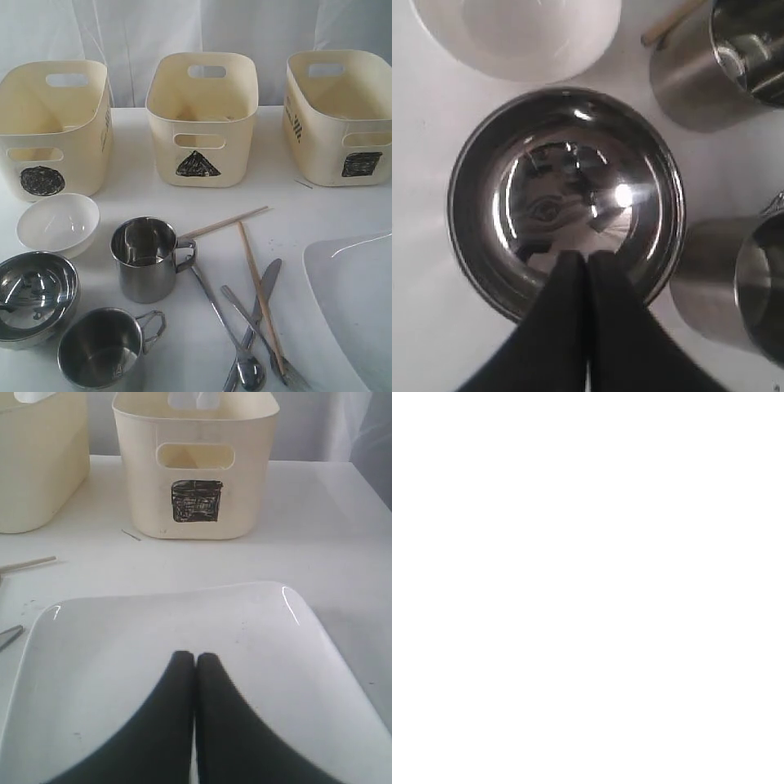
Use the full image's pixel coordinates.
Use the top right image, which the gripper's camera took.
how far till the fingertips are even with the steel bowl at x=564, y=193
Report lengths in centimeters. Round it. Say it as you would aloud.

Fourteen centimetres

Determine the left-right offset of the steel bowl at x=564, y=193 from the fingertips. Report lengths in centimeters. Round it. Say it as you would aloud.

Left by one centimetre

